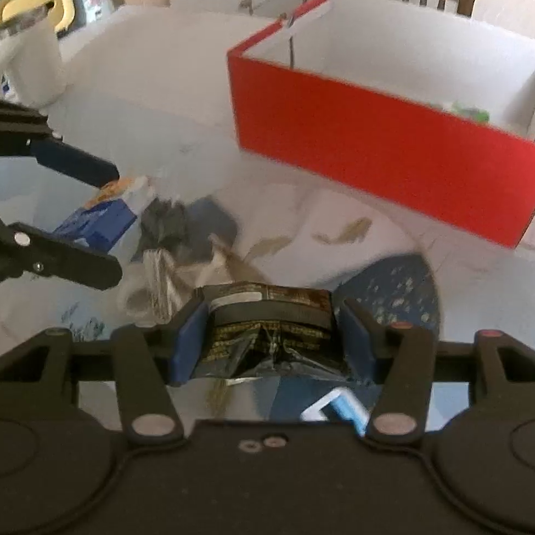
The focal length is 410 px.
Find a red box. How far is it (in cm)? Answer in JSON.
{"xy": [347, 93], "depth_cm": 29.5}
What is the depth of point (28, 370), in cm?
7.1
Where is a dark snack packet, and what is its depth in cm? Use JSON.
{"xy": [262, 331], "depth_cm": 13.6}
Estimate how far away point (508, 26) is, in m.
0.94
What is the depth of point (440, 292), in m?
0.29
